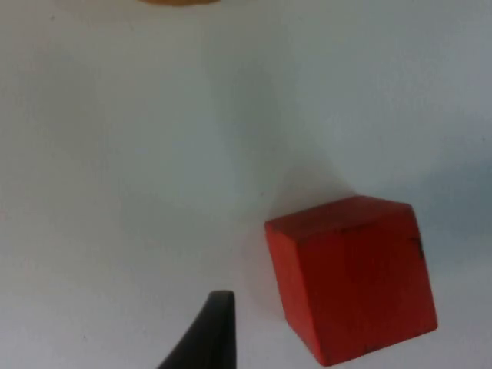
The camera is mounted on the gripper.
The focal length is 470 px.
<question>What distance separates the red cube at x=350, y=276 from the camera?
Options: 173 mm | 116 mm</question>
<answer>173 mm</answer>
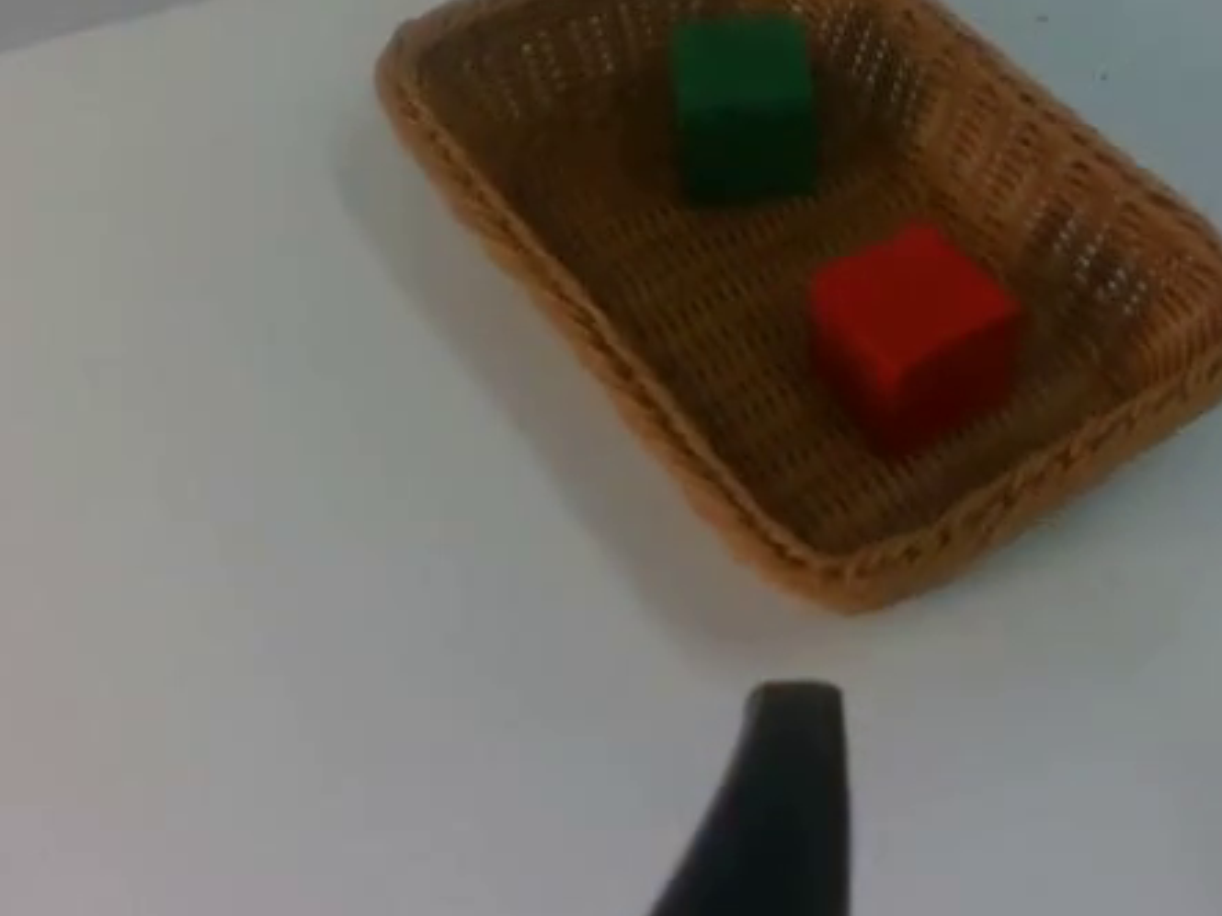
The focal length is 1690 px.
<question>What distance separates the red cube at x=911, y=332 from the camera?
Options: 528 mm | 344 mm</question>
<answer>528 mm</answer>
